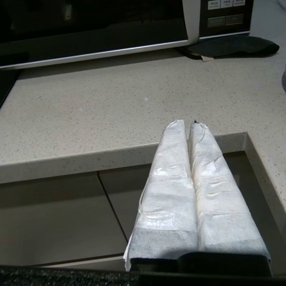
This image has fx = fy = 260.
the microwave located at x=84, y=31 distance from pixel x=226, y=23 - 9.9 inches
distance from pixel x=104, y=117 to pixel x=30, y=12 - 8.3 inches
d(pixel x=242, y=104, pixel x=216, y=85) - 2.5 inches
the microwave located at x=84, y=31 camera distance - 17.7 inches
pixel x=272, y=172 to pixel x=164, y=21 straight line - 12.3 inches
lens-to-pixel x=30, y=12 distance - 16.8 inches
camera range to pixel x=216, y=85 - 16.1 inches
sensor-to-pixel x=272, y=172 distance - 11.0 inches
